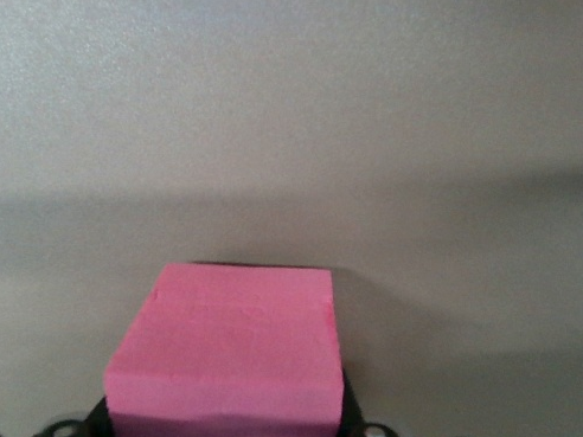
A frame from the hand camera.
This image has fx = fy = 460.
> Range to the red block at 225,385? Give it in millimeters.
It's 108 millimeters away.
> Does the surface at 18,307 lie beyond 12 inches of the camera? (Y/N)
N
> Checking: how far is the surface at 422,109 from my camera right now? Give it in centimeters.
I'd say 15.7 centimeters.
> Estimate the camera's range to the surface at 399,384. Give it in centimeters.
About 17.9 centimeters from the camera.
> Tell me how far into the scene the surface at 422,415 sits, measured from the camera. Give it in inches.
It's about 7.1 inches away.
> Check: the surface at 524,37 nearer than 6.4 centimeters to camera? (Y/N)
N
